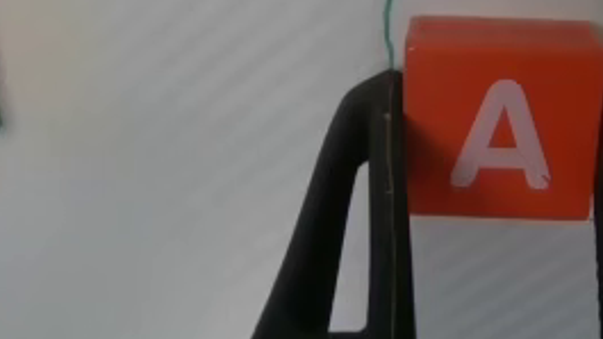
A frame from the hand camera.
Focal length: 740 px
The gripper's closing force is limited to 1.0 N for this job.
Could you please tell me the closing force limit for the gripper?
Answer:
1.0 N
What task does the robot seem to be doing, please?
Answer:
Grasping a block
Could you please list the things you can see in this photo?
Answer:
Black gripper fingers, orange-red letter block, thin green line, pale surface
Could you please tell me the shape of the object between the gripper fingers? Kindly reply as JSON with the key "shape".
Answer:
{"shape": "cube"}
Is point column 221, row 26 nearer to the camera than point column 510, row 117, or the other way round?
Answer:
Point column 510, row 117
